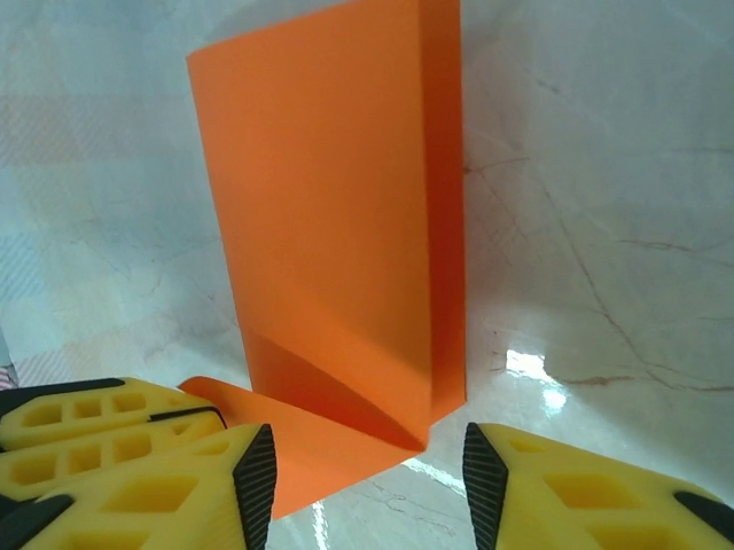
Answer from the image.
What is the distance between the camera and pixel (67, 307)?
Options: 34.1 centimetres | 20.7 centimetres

34.1 centimetres

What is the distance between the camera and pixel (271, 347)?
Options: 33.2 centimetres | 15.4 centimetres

15.4 centimetres

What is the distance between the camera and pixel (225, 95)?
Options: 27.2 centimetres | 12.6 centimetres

12.6 centimetres

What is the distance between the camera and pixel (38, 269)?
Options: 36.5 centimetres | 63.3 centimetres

36.5 centimetres

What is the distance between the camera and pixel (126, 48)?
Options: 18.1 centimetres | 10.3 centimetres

18.1 centimetres

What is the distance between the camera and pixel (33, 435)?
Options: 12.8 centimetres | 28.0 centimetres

12.8 centimetres

